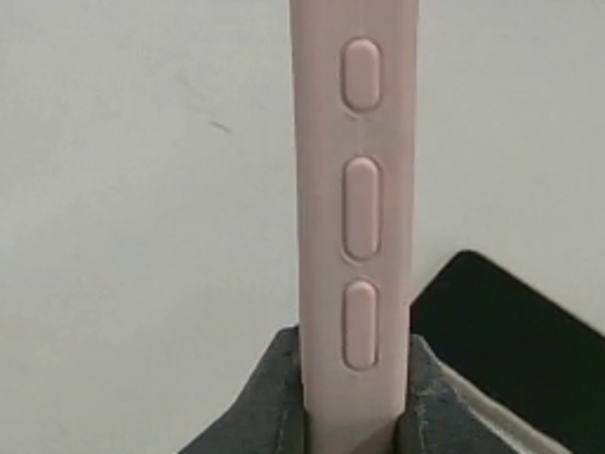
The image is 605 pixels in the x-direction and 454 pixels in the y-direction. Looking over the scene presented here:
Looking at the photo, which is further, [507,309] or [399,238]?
[507,309]

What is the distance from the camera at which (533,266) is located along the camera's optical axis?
19.81 inches

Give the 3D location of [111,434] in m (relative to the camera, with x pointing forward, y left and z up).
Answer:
(0.424, 0.086, -0.094)

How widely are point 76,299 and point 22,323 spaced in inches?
1.09

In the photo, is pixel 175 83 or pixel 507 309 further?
pixel 175 83

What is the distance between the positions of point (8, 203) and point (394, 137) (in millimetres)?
439

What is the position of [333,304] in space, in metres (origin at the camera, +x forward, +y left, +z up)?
(0.098, -0.003, -0.008)

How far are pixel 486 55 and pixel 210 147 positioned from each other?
199mm

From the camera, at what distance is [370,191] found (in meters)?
0.09

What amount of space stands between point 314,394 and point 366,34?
0.04 metres

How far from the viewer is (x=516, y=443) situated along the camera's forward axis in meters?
0.44

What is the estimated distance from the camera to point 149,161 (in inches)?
20.59

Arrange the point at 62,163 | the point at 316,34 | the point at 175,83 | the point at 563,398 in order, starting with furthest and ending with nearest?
1. the point at 175,83
2. the point at 62,163
3. the point at 563,398
4. the point at 316,34

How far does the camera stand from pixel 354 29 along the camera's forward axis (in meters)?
0.09

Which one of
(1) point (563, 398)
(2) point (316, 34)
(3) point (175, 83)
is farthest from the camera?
(3) point (175, 83)

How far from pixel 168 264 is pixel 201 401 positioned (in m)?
0.08

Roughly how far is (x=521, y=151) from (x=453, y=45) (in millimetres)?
96

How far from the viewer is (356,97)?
0.09 metres

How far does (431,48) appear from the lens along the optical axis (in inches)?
23.71

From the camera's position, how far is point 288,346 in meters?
0.13

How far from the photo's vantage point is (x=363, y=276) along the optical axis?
3.80 inches

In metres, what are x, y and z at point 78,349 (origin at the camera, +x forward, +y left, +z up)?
(0.448, 0.106, -0.059)

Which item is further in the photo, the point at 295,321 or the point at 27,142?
the point at 27,142
